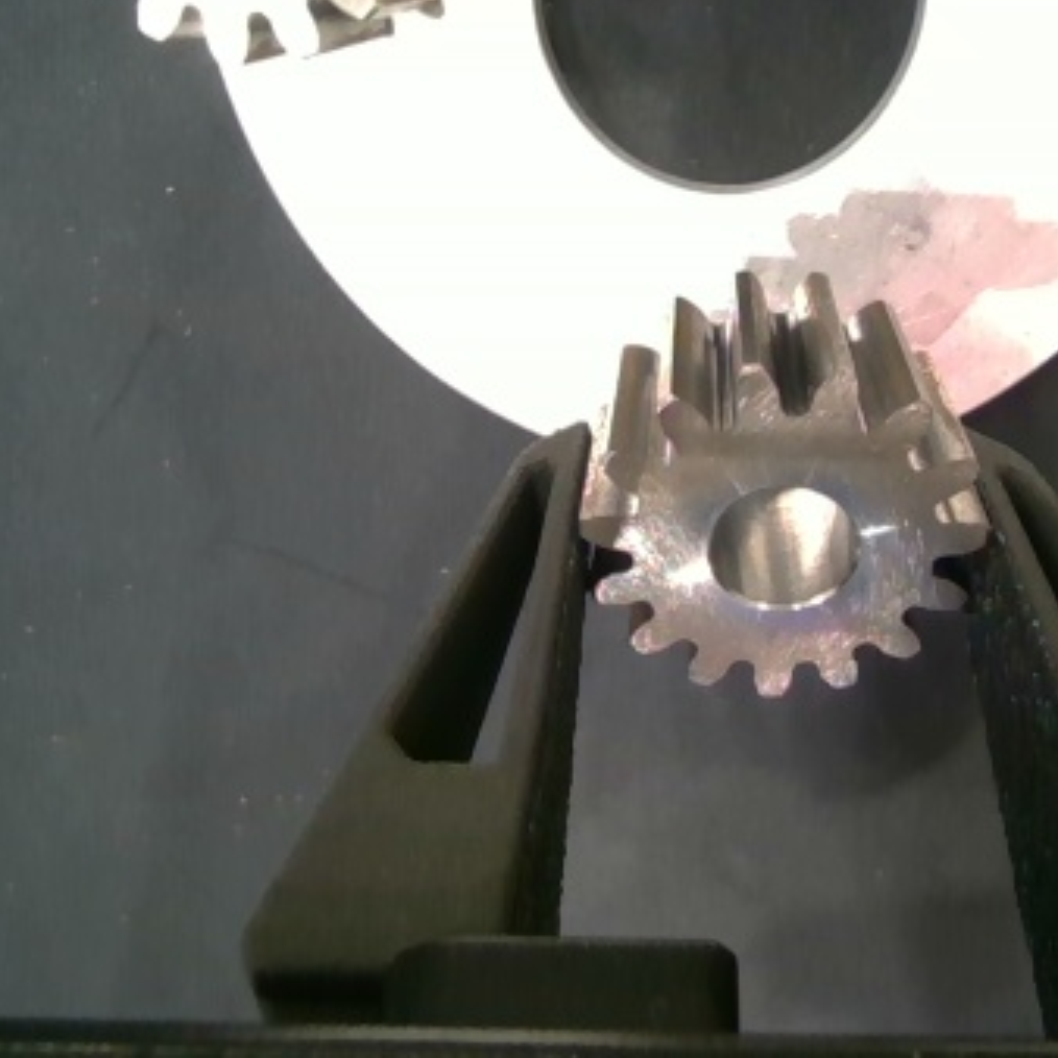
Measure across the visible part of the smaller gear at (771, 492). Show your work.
Physical size ≈ 4.6 cm
Edge pixels: (680, 300), (856, 671)
Size in pixels = √((856 - 680)² + (671 - 300)²) = 411 px
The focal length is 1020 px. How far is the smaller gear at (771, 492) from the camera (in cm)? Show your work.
Distance = focal length · physical size / size in pixels = 1020 · 4.6 / 411 = 11.4 cm
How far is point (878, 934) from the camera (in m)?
0.224
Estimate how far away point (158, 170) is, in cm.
14.9
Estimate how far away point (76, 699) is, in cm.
19.8
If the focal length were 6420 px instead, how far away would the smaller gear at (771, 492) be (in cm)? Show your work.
Distance = focal length · physical size / size in pixels = 6420 · 4.6 / 411 = 71.9 cm
